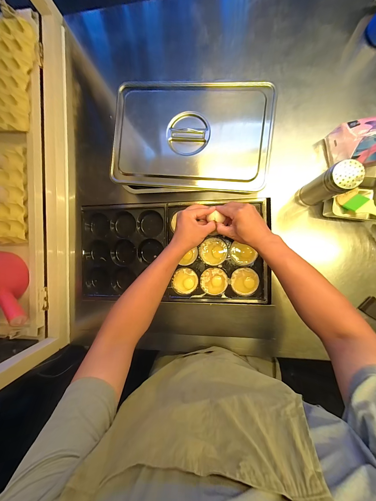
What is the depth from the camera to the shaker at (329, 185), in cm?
44.8
